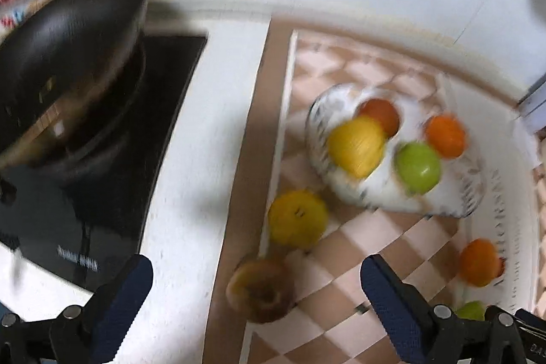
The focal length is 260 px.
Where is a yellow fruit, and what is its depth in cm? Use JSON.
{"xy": [298, 217], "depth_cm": 22.6}
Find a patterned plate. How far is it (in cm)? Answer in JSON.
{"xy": [466, 198], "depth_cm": 27.2}
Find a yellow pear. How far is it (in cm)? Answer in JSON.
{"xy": [358, 145], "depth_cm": 24.1}
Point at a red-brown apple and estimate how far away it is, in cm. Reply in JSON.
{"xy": [260, 290], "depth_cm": 20.7}
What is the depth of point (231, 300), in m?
0.21
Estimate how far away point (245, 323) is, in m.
0.25
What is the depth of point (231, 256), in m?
0.27
